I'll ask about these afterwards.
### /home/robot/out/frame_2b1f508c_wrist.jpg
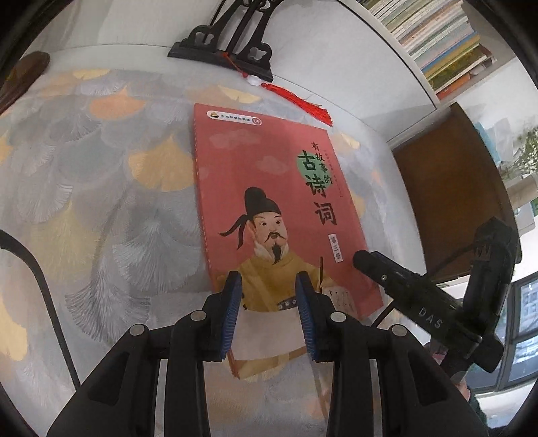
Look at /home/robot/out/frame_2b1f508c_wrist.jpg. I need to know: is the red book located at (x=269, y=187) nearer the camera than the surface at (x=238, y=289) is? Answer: nope
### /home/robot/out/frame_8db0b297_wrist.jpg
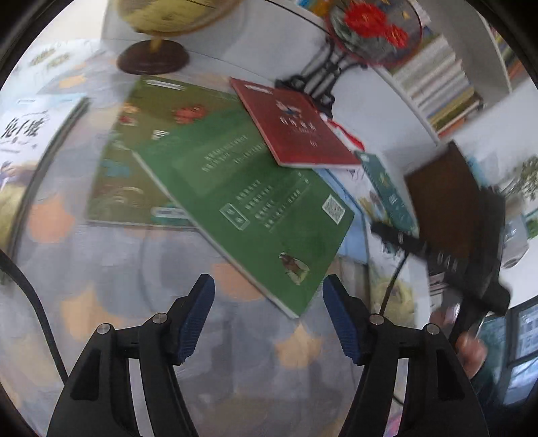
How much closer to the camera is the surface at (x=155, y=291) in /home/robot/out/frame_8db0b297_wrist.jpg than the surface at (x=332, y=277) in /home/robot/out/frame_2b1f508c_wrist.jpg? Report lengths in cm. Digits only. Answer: 3.5
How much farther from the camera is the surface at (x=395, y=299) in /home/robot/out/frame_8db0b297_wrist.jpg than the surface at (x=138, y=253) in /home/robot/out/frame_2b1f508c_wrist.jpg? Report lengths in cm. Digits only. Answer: 15.5
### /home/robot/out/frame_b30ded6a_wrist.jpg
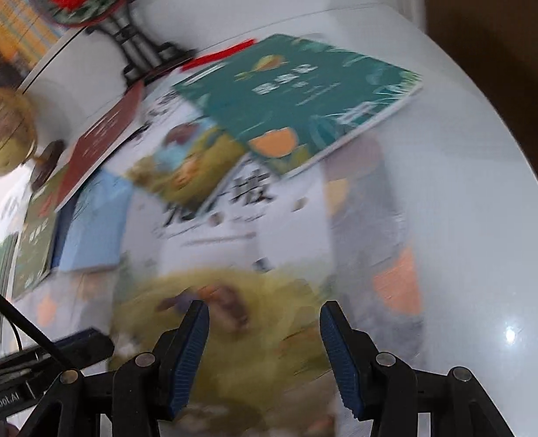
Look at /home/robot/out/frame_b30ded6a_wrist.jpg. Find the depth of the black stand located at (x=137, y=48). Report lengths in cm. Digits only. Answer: 34.9
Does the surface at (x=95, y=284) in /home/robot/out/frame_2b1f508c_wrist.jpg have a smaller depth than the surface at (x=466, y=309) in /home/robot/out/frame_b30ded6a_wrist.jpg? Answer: yep
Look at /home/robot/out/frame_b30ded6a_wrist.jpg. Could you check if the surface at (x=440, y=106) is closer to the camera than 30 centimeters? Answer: yep
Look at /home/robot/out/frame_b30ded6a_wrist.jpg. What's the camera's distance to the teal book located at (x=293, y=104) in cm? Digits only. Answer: 21.8
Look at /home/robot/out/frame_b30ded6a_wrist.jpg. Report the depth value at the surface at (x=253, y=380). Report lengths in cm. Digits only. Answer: 13.6
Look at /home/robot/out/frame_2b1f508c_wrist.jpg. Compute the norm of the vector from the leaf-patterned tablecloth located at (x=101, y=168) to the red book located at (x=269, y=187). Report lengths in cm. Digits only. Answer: 13.3
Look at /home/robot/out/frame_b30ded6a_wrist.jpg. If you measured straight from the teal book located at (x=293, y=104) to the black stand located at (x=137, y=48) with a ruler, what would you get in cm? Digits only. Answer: 33.8
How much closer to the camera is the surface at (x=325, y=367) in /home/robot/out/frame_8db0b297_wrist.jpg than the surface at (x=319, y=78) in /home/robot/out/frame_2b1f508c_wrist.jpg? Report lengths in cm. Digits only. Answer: 11.6
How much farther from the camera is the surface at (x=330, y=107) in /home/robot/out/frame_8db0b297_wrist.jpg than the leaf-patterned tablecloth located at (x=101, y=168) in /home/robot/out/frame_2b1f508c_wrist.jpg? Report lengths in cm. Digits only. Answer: 31.0
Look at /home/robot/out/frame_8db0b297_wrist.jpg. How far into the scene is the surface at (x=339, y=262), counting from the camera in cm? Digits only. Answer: 24.1
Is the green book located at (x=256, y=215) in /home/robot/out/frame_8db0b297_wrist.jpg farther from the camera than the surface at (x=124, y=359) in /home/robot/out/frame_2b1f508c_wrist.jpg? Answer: yep
